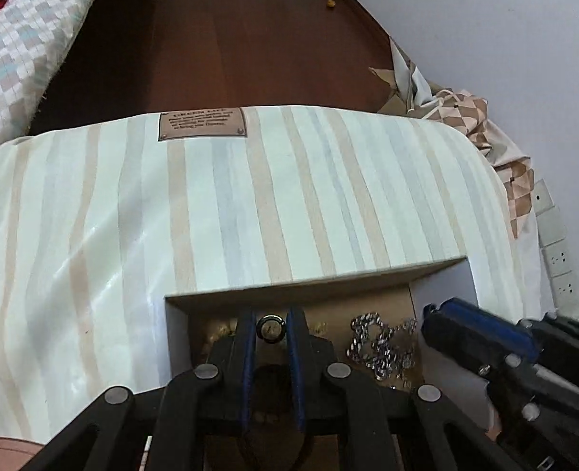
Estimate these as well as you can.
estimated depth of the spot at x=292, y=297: 170 mm
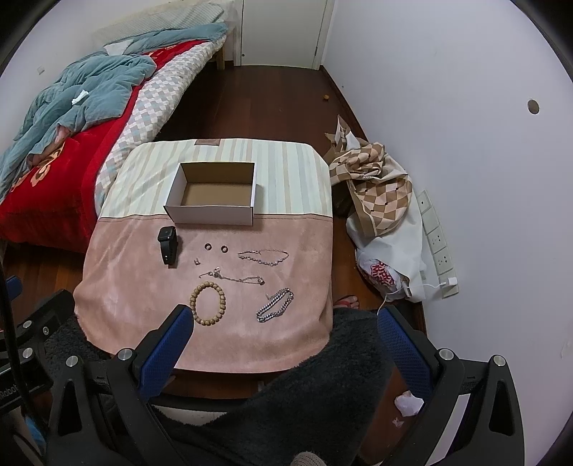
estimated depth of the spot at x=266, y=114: 1376 mm
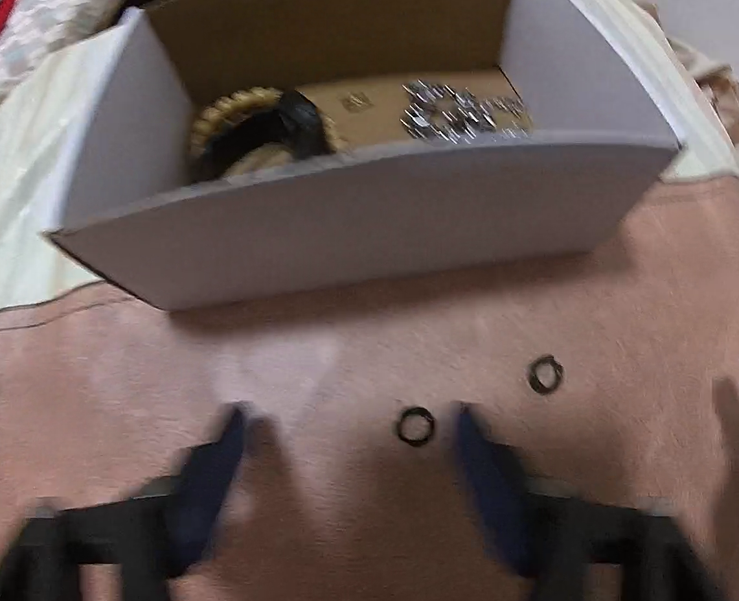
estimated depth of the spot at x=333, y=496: 121 mm
